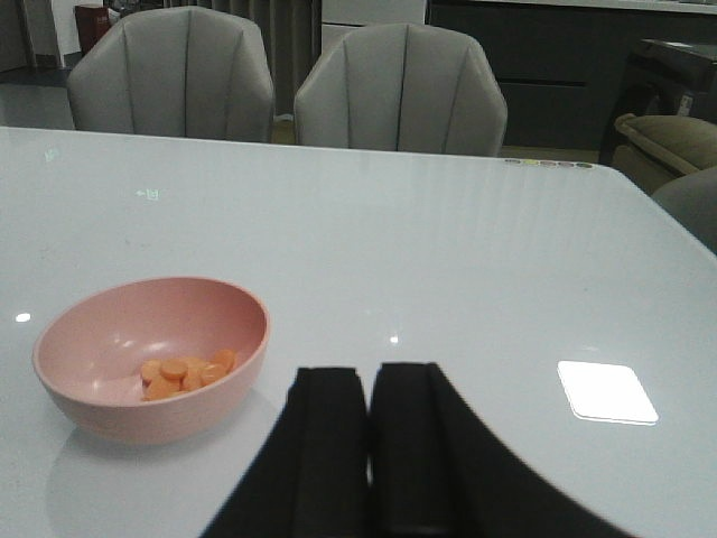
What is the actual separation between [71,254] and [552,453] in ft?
1.508

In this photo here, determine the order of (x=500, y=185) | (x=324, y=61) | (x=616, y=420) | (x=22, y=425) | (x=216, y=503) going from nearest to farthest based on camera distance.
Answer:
(x=216, y=503), (x=22, y=425), (x=616, y=420), (x=500, y=185), (x=324, y=61)

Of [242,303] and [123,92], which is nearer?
[242,303]

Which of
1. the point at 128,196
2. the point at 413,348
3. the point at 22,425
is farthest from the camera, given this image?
the point at 128,196

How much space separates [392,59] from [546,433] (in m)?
1.071

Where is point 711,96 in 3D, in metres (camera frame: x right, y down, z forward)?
(0.948, -0.422, 1.479)

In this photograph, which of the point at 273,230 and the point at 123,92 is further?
the point at 123,92

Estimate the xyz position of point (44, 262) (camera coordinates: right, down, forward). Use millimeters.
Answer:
(-293, 7, 523)

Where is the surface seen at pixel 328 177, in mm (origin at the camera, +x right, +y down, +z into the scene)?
(-38, -109, 771)

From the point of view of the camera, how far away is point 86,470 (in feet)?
1.025

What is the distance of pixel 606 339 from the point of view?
1.482 ft

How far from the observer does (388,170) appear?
80.5 centimetres

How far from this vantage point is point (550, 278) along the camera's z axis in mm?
538

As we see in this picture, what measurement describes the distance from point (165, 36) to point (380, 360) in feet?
3.878

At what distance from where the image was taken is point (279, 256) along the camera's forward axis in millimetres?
554

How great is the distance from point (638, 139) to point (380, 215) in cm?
105.3

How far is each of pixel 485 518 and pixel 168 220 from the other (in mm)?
599

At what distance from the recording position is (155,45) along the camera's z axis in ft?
4.313

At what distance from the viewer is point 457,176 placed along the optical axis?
31.18 inches

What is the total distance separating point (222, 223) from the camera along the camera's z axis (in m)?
0.619

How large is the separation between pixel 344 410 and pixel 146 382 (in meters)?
0.294

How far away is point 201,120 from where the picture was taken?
1.347m

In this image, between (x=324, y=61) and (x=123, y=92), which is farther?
(x=123, y=92)
